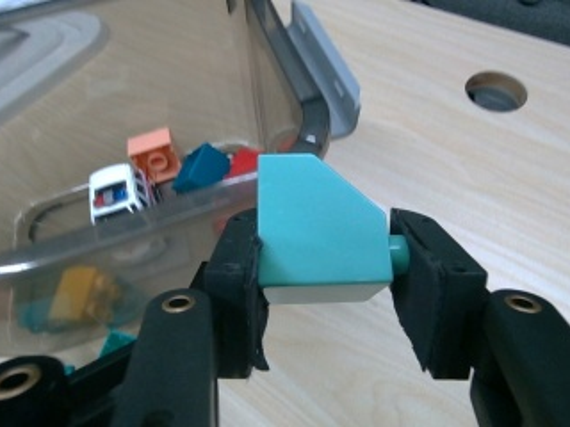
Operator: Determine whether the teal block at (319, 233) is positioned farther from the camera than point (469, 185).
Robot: no
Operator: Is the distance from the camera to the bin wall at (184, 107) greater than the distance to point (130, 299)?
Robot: yes
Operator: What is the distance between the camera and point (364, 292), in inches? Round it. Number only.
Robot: 3
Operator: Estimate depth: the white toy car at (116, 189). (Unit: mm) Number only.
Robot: 253
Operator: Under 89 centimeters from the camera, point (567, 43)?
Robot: no
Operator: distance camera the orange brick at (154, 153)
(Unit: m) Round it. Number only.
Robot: 0.28
